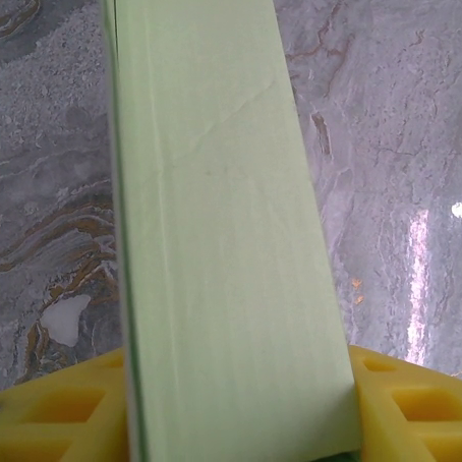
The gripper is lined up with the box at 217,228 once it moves 0.6 centimetres to the left and 3.9 centimetres up.
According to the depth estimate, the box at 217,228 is 7.3 centimetres from the camera.
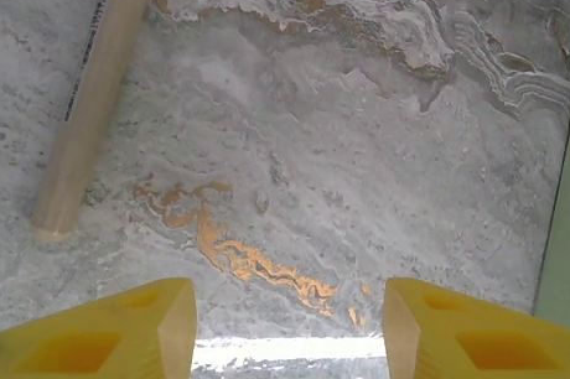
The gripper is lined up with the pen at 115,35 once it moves 4.4 centimetres to the left and 3.9 centimetres up.
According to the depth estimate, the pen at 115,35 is 12.2 centimetres from the camera.
